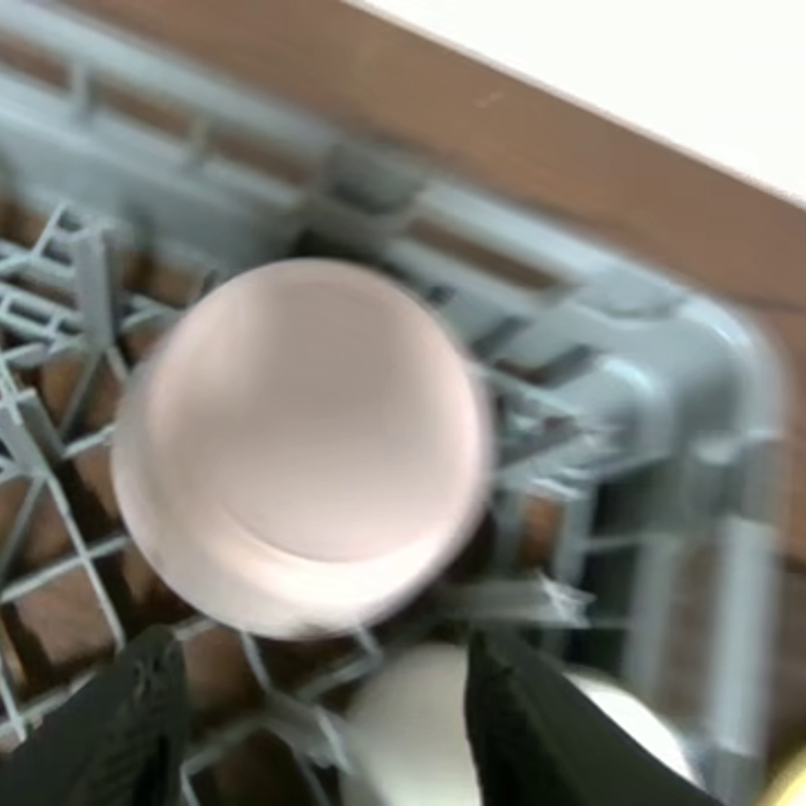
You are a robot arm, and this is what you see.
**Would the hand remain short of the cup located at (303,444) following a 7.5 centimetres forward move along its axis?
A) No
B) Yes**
B

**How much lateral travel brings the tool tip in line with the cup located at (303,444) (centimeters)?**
0.3 centimetres left

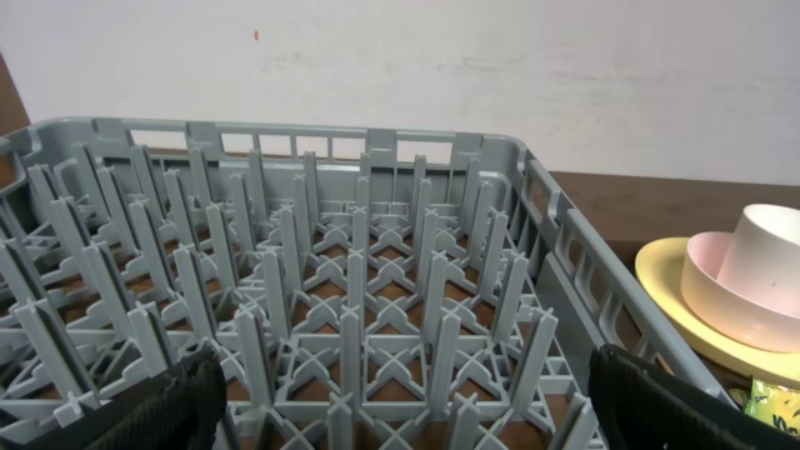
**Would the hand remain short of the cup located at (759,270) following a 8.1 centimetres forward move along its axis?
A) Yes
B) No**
A

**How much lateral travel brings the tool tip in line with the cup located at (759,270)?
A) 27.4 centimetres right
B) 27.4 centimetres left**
A

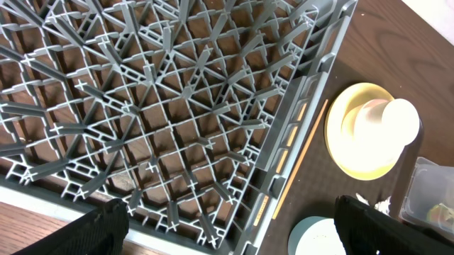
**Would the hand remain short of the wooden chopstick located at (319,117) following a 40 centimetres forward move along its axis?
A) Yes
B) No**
B

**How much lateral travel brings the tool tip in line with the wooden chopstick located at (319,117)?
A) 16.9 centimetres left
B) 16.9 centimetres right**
B

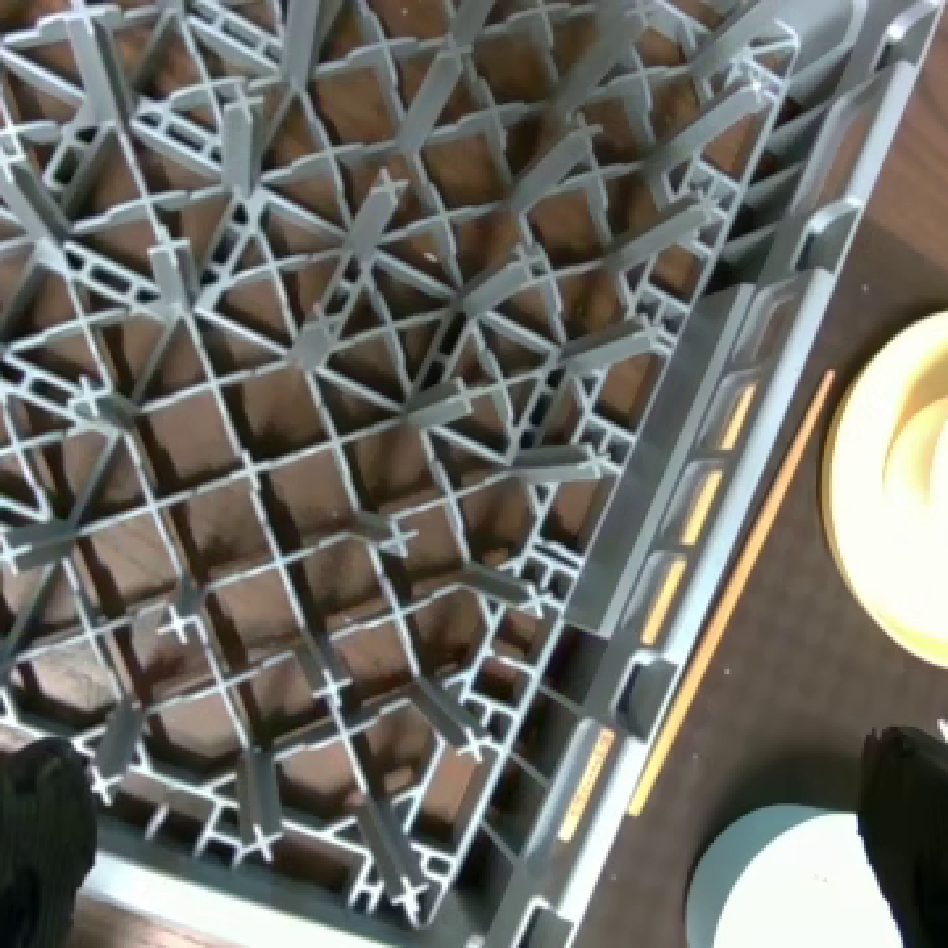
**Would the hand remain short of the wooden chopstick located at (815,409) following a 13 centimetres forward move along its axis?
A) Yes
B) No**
A

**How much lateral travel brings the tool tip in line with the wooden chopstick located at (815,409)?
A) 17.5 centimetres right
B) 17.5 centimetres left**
A

